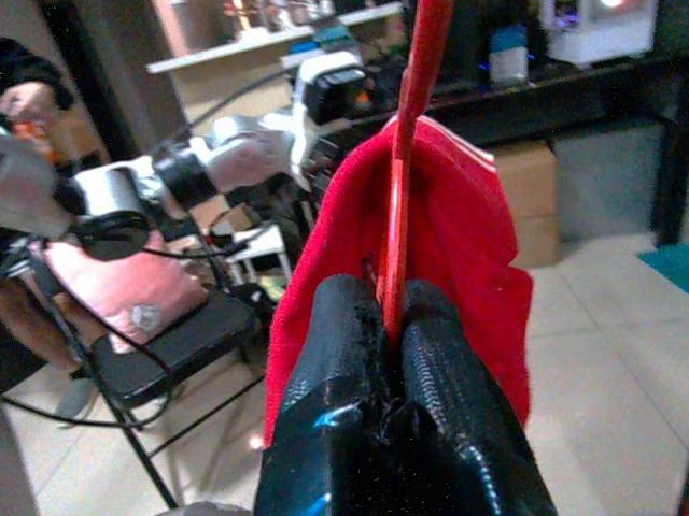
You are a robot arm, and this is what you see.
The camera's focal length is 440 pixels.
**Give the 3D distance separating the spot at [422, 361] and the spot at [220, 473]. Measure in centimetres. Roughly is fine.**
~120 centimetres

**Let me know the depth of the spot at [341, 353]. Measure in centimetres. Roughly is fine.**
~7 centimetres

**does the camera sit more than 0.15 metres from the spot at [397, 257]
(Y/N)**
N

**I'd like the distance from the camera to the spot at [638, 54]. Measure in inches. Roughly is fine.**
~43 inches

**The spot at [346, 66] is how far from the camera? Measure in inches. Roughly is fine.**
~14 inches

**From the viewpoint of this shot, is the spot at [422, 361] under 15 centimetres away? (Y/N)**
Y

